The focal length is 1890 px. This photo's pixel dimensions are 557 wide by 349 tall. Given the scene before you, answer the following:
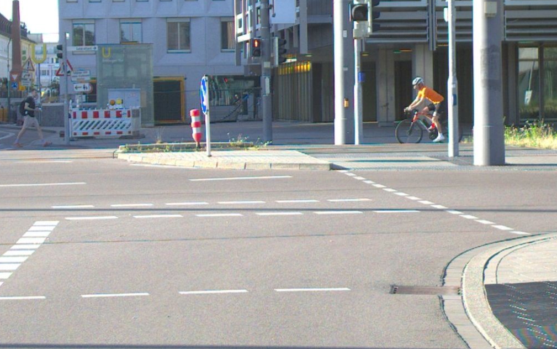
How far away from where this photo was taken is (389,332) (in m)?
11.5

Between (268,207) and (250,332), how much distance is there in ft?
35.1

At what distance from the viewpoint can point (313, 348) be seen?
10.8 meters

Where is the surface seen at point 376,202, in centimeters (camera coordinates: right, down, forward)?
(119, 33, 2299)

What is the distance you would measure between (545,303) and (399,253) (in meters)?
3.60

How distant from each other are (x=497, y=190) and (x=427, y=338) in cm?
1339

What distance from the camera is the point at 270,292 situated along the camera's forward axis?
13.5m

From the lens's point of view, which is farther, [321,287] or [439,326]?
[321,287]

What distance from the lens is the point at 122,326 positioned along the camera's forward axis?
11669mm

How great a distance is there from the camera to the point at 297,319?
39.6ft

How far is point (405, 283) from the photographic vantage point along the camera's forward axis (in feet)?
46.2

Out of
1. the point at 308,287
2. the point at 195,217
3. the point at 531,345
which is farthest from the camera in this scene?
the point at 195,217

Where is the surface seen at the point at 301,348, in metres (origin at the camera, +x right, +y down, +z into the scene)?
(0.13, 0.98, 10.79)

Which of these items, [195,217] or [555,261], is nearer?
[555,261]

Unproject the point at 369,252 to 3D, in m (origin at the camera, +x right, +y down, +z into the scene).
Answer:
(0.80, 0.68, 16.70)

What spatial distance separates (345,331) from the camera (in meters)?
11.5

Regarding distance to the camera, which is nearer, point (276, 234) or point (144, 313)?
point (144, 313)

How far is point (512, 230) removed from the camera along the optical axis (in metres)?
19.1

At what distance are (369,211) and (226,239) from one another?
144 inches

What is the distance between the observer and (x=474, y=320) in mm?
12155

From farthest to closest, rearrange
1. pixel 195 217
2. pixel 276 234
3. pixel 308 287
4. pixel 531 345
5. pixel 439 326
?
pixel 195 217, pixel 276 234, pixel 308 287, pixel 439 326, pixel 531 345

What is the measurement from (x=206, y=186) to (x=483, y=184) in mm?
3730

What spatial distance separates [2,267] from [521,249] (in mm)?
4673
